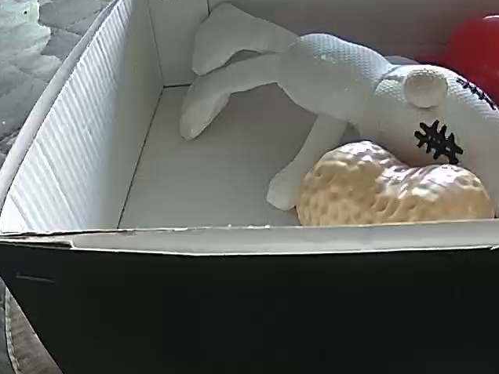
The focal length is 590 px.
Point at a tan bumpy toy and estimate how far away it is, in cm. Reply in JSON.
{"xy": [387, 192], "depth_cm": 17.9}
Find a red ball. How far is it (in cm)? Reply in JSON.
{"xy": [493, 51], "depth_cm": 23.0}
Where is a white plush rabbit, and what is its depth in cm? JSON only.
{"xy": [364, 94], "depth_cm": 21.1}
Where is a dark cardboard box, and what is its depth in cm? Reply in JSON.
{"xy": [395, 306], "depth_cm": 13.9}
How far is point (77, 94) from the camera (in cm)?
20.1
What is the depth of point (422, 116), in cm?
19.6
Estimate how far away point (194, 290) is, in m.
0.14
